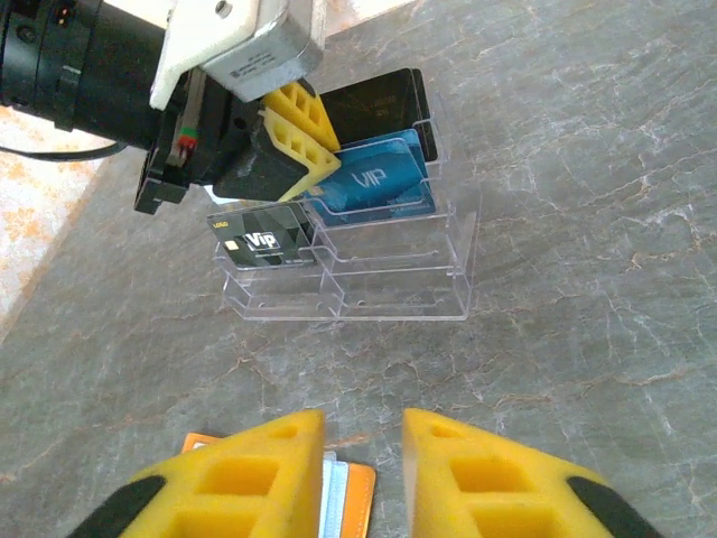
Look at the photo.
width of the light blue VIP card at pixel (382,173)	5 cm
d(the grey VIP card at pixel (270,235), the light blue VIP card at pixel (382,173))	11 cm
